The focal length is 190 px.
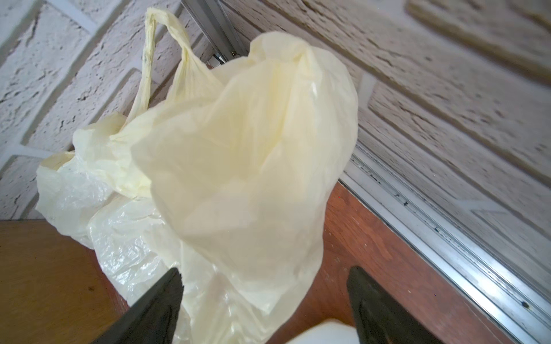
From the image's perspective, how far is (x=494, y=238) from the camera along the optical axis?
0.587ft

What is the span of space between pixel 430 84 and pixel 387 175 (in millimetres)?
163

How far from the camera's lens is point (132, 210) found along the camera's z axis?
21.7 cm

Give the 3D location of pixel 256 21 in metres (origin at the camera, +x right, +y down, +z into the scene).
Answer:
(-0.008, -0.148, 0.208)

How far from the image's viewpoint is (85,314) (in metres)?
0.257

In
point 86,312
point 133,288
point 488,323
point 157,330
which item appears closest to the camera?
point 157,330

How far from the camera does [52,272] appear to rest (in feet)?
0.888

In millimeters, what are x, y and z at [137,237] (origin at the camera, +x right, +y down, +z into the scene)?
(-143, 74, 220)

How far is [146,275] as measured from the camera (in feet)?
0.724

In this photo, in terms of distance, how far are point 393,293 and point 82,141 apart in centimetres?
33.1

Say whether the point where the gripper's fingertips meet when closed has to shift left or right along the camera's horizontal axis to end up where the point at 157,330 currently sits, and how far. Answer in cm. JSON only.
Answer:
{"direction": "left", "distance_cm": 3.8}

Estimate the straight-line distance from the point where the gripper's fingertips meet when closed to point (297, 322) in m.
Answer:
0.156

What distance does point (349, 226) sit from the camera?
20.5 centimetres

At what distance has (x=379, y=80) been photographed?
131mm

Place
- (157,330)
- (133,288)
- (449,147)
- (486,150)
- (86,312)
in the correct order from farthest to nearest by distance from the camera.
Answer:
(86,312) → (133,288) → (449,147) → (486,150) → (157,330)

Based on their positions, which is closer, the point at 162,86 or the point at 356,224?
the point at 356,224

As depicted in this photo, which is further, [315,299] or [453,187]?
[315,299]

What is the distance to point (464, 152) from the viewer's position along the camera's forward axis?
4.86 inches

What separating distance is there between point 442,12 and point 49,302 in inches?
17.12

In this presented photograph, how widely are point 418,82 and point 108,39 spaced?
31.8cm

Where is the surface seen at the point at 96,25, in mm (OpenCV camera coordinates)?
(-190, -151, 219)

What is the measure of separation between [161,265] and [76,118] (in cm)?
22.0

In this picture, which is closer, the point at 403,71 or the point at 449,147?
the point at 403,71

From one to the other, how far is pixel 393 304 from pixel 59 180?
0.322 meters

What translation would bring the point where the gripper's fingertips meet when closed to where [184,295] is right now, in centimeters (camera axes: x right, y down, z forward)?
(-6.2, 4.6, 6.1)

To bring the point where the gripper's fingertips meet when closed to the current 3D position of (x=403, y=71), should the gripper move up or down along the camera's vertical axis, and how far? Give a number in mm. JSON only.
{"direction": "up", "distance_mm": 102}

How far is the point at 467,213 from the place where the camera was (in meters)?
0.181
